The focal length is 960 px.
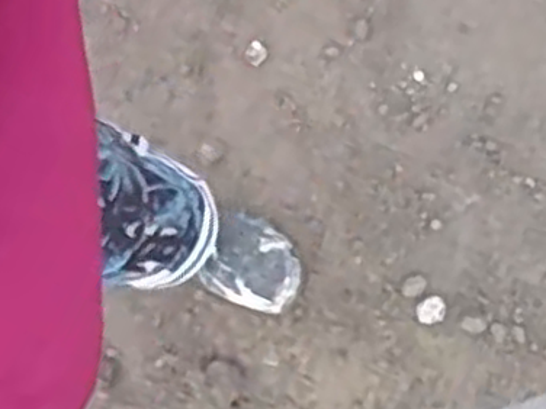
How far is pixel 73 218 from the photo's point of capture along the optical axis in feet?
1.30

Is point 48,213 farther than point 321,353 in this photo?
No

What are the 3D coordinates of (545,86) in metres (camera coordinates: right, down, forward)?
(0.400, -0.174, 1.384)

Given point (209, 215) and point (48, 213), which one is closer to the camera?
point (48, 213)

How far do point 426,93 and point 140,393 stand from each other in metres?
0.58

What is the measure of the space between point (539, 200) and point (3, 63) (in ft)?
3.65

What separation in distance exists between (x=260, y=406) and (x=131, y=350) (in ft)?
0.63

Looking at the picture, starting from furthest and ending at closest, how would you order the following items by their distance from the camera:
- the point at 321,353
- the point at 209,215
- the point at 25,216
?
the point at 321,353 → the point at 209,215 → the point at 25,216

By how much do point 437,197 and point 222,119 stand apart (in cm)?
33.2

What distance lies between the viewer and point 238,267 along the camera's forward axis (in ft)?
4.22

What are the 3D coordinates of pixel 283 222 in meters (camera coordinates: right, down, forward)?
(0.016, 0.025, 1.348)

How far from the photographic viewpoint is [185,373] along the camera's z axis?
1316 mm

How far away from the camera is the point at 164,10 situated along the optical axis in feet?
4.73

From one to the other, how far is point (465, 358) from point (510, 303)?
9.6cm

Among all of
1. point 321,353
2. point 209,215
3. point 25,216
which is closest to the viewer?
point 25,216

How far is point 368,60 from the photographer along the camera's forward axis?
4.592ft

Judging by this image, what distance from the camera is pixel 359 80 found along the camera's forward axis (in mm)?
1397

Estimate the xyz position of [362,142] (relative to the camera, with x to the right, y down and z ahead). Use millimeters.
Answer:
(129, -89, 1377)

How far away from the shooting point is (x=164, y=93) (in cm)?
141.9

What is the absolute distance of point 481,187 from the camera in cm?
134.5

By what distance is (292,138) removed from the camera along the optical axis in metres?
1.39

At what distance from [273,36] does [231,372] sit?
0.49m

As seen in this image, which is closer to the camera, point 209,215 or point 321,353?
point 209,215
